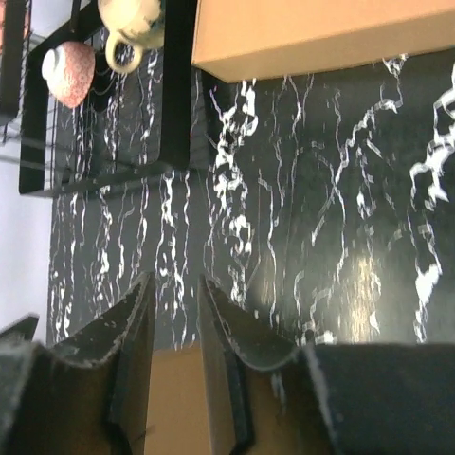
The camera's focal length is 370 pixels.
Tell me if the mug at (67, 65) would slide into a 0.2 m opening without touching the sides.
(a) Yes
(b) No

a

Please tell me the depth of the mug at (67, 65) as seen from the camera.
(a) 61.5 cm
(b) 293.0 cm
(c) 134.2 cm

a

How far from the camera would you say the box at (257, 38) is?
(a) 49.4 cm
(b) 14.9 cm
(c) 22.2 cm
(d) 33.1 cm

d

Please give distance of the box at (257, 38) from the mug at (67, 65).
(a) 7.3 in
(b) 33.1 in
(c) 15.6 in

c

